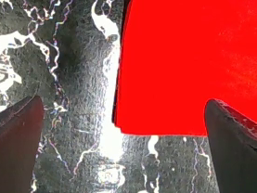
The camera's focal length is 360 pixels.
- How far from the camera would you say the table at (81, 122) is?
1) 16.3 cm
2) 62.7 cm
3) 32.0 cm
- 3) 32.0 cm
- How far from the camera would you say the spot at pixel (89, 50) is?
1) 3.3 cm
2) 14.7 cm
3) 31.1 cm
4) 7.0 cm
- 3) 31.1 cm
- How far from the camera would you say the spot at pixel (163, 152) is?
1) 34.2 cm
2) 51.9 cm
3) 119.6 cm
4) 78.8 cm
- 1) 34.2 cm
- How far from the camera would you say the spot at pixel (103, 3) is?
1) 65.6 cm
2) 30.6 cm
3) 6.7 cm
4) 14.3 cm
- 2) 30.6 cm
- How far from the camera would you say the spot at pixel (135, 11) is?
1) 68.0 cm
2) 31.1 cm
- 2) 31.1 cm
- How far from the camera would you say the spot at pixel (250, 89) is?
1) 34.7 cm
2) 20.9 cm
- 1) 34.7 cm
